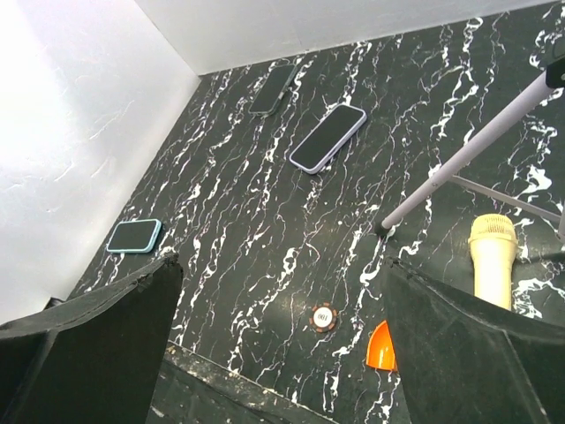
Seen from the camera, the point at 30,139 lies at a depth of 74 centimetres.
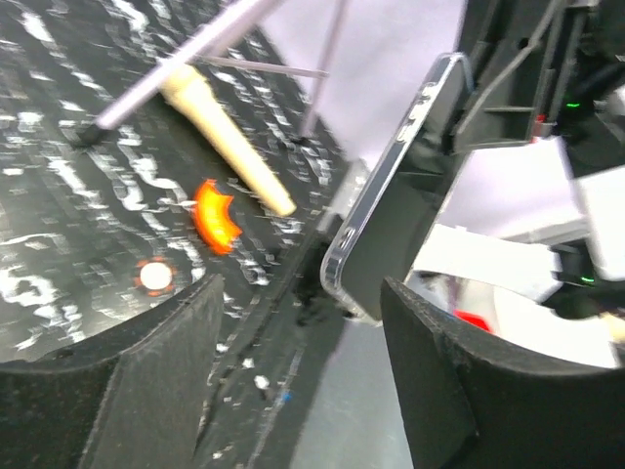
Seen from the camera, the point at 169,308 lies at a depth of 10 centimetres.
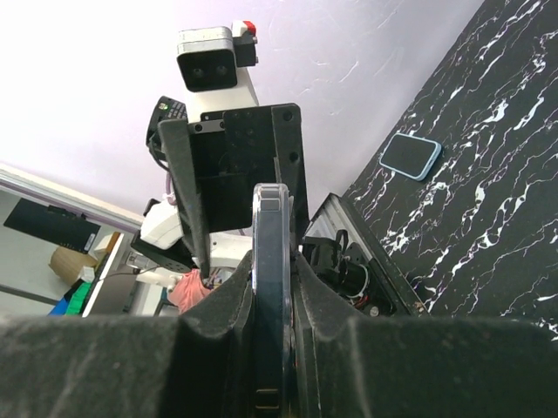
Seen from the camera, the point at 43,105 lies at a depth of 70 centimetres.
